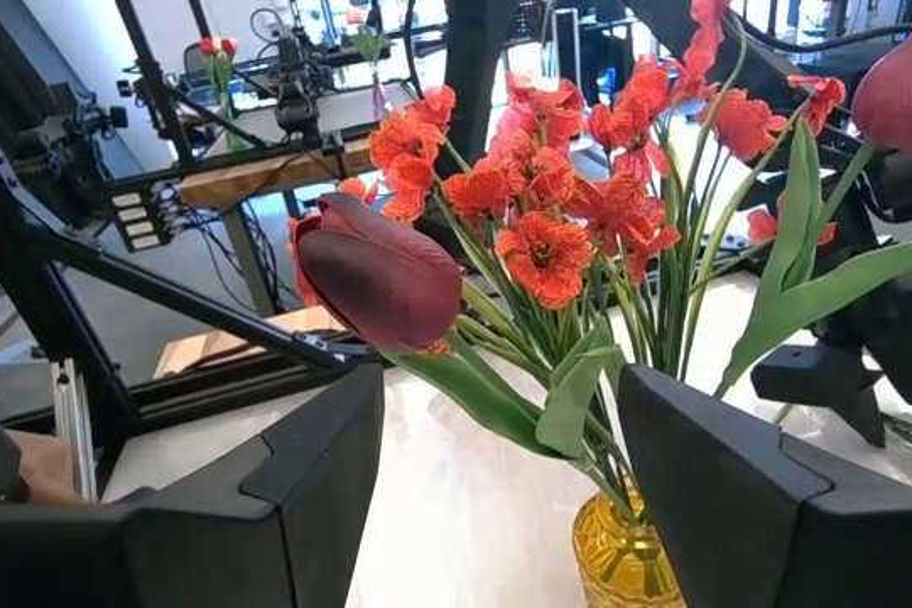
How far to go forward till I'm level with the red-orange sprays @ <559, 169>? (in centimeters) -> 10.3
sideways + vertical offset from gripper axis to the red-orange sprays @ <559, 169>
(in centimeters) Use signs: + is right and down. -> 2.3, -3.0
